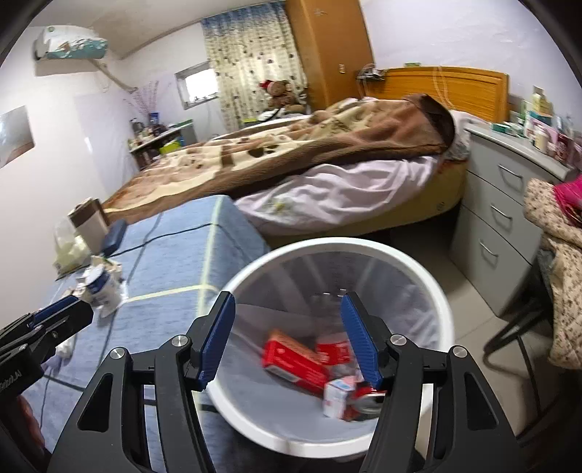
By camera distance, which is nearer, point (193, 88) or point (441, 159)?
point (441, 159)

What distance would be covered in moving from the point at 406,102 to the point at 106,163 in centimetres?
238.5

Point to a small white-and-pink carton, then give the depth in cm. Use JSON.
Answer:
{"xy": [337, 397], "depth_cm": 21.0}

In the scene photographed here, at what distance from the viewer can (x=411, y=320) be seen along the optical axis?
211 millimetres

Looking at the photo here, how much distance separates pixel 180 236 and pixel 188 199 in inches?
10.69

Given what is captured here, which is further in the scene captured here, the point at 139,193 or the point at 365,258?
the point at 139,193

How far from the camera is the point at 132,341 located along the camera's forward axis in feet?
0.684

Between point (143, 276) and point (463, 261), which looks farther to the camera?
point (463, 261)

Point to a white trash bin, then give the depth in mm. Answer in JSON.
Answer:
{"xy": [327, 244], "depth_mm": 273}

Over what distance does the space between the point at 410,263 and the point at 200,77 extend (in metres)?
2.930

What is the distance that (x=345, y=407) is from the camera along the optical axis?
0.197 metres

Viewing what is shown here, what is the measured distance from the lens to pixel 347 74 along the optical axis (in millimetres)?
1516

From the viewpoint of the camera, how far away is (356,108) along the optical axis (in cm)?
80.7

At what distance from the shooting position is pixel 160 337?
8.24 inches

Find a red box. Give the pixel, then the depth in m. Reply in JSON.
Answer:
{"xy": [295, 360], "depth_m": 0.247}

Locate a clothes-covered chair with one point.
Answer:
(557,255)

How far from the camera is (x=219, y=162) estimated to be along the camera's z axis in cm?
91.9

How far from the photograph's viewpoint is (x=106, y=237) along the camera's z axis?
0.429m

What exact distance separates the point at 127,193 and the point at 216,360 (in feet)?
3.921

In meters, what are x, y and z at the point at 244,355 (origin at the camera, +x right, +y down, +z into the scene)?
(-0.046, 0.126, 0.223)

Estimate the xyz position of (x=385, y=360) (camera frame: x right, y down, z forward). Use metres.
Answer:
(0.035, 0.042, 0.065)
